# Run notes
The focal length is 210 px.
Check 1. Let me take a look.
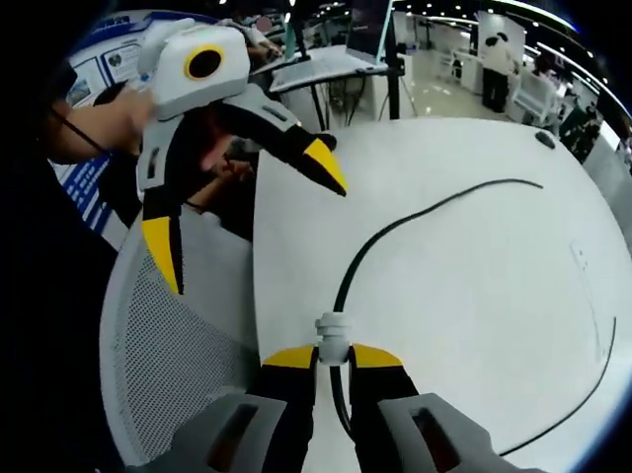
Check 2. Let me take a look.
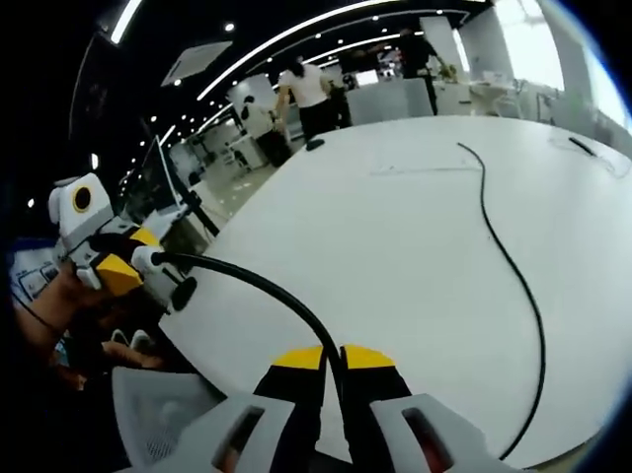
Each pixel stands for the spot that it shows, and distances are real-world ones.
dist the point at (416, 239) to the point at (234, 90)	667.9 cm
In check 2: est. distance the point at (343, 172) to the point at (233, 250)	38.5 cm
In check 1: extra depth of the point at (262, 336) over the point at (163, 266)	13.4 cm
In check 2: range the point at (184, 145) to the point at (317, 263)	625.0 cm
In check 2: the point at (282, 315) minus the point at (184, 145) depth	-404.4 cm
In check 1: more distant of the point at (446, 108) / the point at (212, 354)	The point at (446, 108)
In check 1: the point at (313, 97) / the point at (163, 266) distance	149.1 cm
